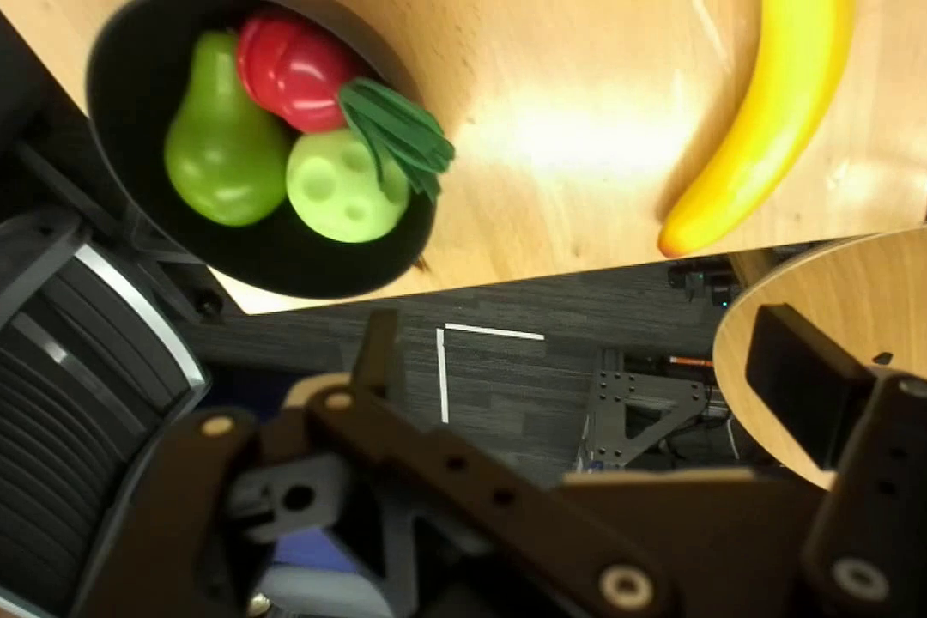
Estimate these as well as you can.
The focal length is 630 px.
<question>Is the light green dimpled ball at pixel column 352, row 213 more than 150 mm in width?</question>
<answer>No.</answer>
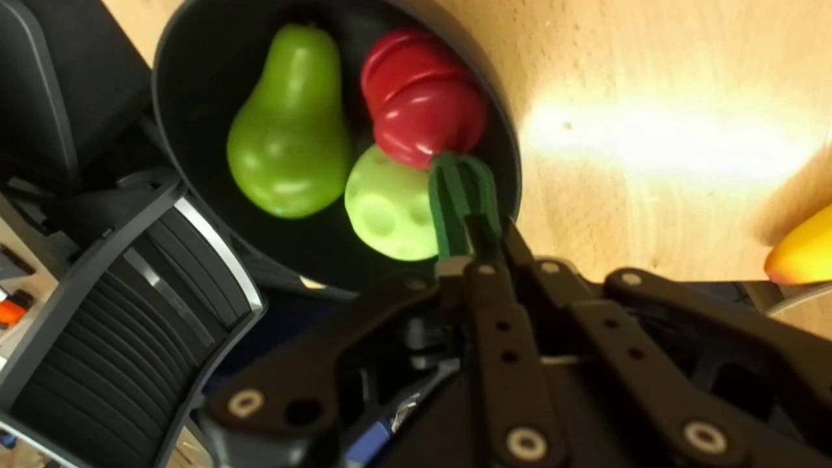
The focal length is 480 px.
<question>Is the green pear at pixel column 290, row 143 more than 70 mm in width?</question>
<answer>No.</answer>
